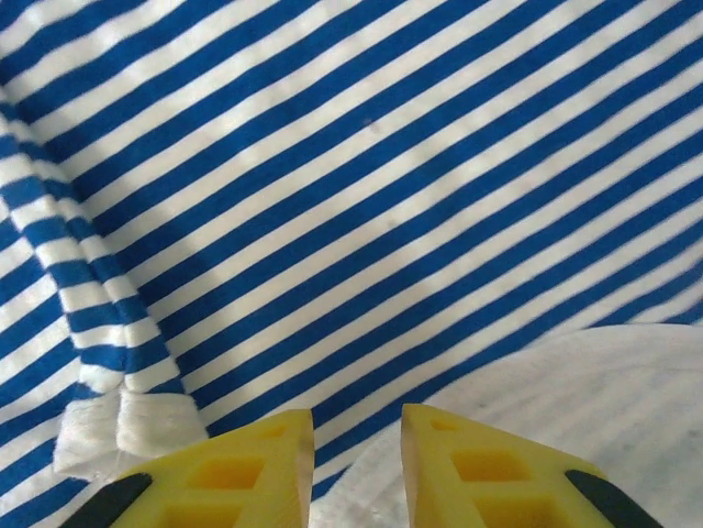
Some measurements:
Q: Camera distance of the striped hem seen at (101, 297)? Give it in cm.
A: From the lens, the striped hem seen at (101, 297) is about 10.1cm away.
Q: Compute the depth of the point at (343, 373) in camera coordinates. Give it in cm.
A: The depth of the point at (343, 373) is 10.9cm.
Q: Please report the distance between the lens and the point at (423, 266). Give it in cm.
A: The distance between the lens and the point at (423, 266) is 10.6cm.
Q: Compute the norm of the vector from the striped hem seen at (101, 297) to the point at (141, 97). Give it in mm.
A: The vector from the striped hem seen at (101, 297) to the point at (141, 97) has a length of 48mm.
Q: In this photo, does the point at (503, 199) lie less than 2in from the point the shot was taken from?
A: Nope
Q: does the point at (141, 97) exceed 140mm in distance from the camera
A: Nope
